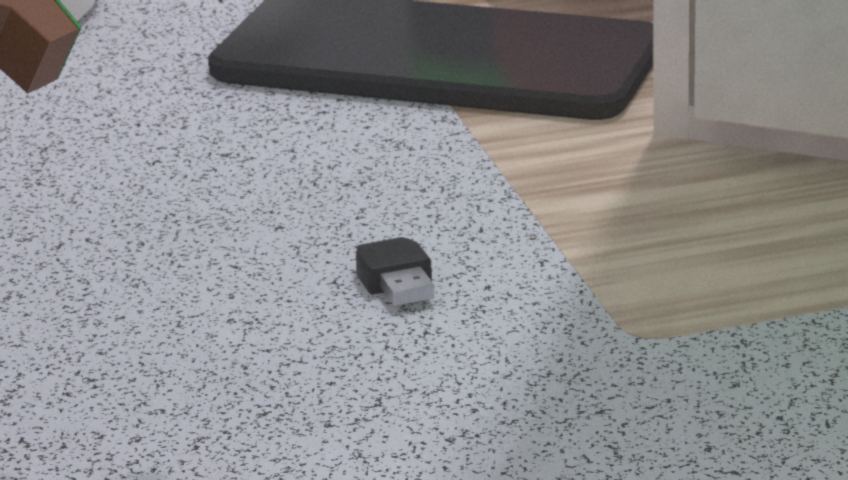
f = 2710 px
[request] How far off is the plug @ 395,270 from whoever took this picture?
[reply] Its depth is about 0.756m.
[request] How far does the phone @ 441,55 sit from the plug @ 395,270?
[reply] Looks like 0.151m.
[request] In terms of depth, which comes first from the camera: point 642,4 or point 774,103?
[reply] Point 774,103 sits closer.
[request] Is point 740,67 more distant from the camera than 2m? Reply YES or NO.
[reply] NO
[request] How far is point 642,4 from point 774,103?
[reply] I get 0.142m.
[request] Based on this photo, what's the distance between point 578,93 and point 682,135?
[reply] Close to 0.037m.
